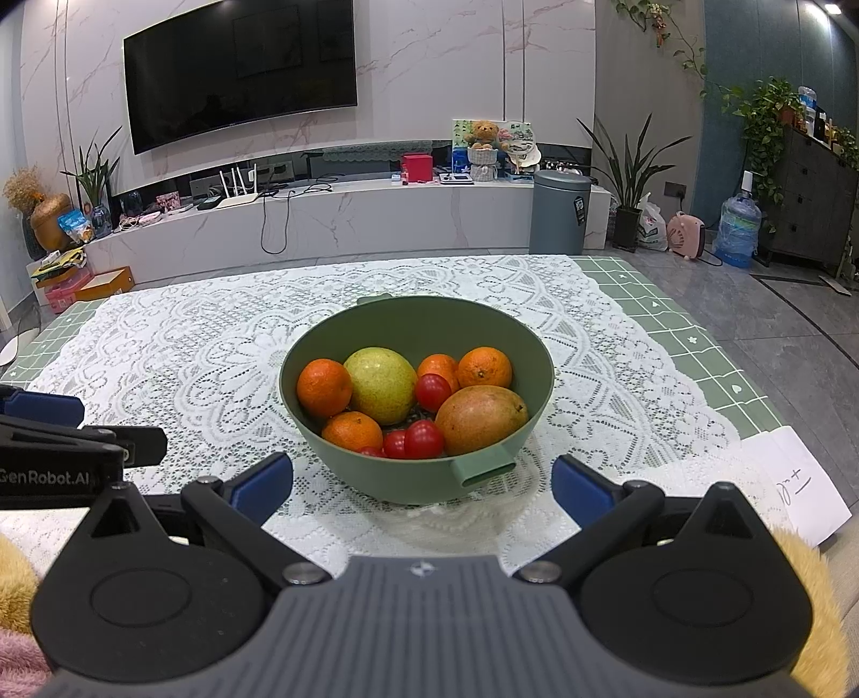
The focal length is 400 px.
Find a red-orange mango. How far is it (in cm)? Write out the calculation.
Pixel: (481, 419)
Edges: (440, 430), (523, 400)
Size in the image = √((523 - 440)² + (430 - 400)²) = 88 px
Actual size ≈ 6.3 cm
Depth = focal length · actual size / size in the image = 400 · 6.3 / 88 = 28.6 cm
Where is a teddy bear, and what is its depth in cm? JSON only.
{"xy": [486, 135], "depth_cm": 169.4}
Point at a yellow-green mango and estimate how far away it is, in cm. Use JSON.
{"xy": [380, 384], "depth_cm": 31.5}
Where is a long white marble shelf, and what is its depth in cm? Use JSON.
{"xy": [349, 215], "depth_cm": 170.0}
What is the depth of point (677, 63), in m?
1.430
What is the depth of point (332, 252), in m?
1.790
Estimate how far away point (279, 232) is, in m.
1.705
